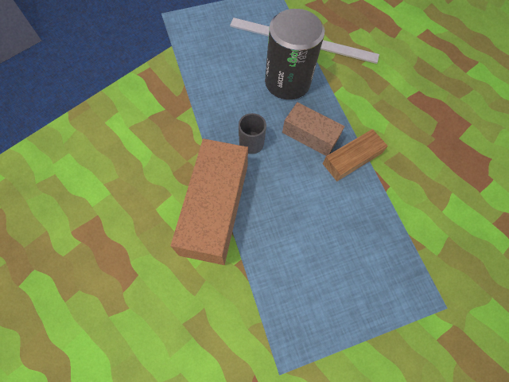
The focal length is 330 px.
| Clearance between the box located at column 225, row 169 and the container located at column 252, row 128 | 2.0 cm |
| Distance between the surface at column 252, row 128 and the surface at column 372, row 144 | 17.4 cm |
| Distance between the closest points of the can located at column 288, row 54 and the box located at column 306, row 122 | 2.6 cm |
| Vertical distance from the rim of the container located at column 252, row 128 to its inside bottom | 4.2 cm |
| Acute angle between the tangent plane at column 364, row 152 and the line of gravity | 90° |
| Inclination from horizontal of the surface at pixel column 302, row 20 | 0° |
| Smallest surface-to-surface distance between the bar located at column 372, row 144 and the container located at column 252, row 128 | 9.0 cm |
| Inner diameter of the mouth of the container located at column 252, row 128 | 3.3 cm |
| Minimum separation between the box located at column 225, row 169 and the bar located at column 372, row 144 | 10.9 cm |
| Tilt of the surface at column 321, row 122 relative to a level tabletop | 0° |
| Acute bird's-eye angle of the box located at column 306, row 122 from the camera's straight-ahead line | 63° |
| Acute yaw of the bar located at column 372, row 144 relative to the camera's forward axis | 53° |
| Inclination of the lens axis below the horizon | 67° |
